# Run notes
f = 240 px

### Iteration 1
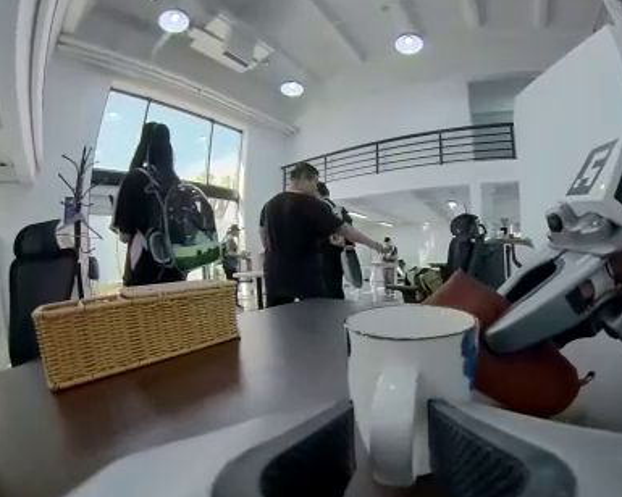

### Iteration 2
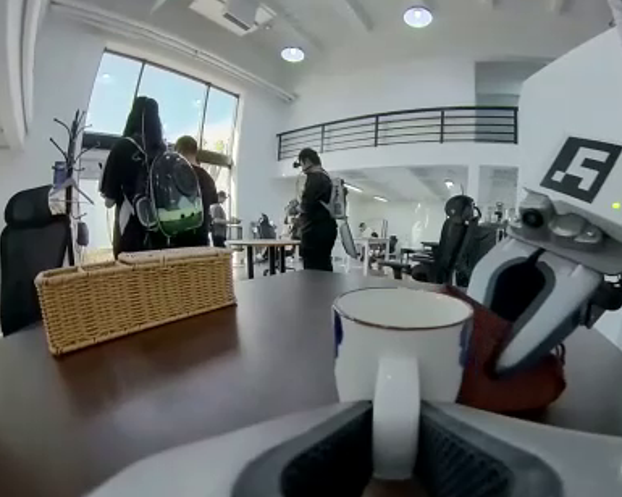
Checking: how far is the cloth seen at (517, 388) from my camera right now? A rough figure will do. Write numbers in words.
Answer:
One hundred ten millimetres.
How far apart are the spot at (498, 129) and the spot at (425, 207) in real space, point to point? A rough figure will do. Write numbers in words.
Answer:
Two thousand three hundred three millimetres.
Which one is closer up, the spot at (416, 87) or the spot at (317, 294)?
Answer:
The spot at (317, 294).
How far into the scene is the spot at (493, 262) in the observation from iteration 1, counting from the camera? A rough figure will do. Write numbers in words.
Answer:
One thousand eight hundred sixty-nine millimetres.
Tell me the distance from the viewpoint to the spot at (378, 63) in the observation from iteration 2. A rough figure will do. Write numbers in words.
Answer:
Four thousand six hundred four millimetres.
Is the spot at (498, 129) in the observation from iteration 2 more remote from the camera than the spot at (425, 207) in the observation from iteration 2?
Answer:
No.
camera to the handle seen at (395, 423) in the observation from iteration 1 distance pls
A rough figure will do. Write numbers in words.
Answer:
Seventy-five millimetres.
